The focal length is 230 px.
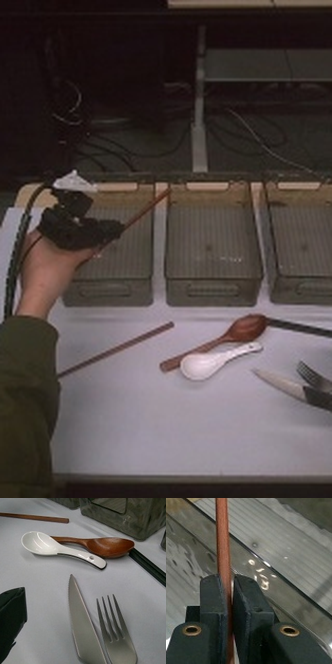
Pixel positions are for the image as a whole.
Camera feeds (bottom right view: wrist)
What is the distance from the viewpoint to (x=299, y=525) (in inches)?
13.24

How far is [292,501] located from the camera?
0.325 m

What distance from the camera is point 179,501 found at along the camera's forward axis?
8.59 inches

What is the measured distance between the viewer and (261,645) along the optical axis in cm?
8.1

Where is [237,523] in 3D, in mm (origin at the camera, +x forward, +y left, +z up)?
(317, 17, 78)

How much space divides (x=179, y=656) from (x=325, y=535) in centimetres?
30.3

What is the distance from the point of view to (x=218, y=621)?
7.7 centimetres

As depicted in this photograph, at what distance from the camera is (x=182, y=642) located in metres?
0.064

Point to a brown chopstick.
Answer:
(222,520)

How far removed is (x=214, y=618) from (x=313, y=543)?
0.904 ft

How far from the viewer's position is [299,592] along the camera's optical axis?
180 millimetres

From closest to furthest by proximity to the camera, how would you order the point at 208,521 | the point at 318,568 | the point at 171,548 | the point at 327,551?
the point at 208,521 < the point at 171,548 < the point at 318,568 < the point at 327,551

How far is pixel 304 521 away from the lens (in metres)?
0.333

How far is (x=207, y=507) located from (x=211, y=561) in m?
0.160

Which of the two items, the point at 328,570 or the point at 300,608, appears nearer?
the point at 300,608

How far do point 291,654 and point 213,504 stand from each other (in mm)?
301

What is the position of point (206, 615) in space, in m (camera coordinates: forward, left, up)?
(0.076, 0.014, -0.012)

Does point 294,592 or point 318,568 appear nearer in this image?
point 294,592
